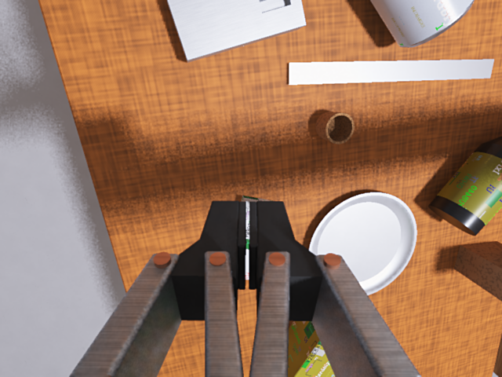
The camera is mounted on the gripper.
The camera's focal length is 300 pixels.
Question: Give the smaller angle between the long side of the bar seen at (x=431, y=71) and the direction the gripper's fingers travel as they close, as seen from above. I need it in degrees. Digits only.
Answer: 2

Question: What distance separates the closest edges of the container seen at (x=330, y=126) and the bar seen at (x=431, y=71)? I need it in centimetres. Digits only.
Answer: 3

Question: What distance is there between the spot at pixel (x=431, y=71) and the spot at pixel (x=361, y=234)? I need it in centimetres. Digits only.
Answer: 20

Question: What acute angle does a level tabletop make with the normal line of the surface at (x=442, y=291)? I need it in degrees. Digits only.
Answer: 90

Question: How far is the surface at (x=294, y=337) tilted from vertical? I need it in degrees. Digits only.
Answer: 0

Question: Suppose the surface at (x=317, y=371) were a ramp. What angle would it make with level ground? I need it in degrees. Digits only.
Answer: 0

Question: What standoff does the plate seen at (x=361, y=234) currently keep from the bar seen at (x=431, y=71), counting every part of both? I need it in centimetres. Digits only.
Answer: 12

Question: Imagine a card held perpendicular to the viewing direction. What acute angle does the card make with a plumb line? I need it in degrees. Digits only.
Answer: 68

